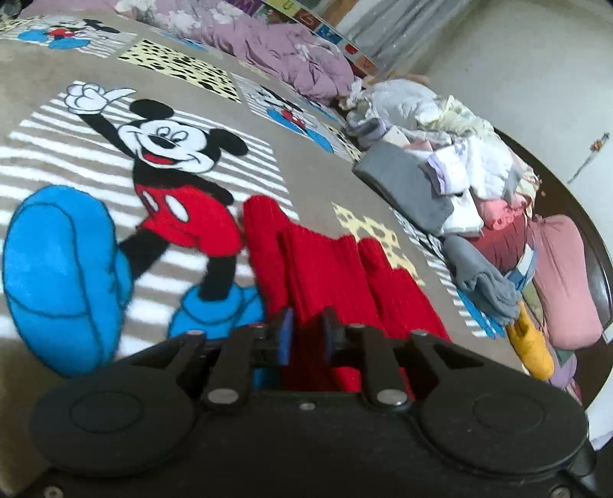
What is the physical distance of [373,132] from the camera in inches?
31.89

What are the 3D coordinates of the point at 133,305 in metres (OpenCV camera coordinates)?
(-0.090, 0.030, 0.125)

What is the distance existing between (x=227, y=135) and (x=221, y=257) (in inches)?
8.63

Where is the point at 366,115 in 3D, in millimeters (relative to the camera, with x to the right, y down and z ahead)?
(255, -570, 1136)

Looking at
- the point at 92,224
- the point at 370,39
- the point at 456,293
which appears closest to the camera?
the point at 92,224

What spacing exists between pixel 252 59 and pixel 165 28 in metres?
0.41

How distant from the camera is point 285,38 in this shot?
1.15m

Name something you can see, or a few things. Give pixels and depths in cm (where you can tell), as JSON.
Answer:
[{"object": "red ribbed knit garment", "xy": [326, 268]}, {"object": "purple duvet", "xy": [291, 50], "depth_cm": 115.8}, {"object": "Mickey Mouse blanket", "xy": [184, 161], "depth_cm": 24.5}]

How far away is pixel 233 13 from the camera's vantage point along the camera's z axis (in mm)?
994

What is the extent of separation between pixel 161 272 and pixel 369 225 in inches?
13.09

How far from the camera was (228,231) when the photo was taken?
0.22m

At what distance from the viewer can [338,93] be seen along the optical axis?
4.085 feet

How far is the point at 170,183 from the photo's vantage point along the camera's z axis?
21.1cm

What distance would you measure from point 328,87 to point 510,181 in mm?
912

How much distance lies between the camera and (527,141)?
3.763 ft

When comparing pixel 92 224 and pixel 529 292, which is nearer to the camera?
pixel 92 224

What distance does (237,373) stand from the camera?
0.07 m

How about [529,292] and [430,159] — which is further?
[529,292]
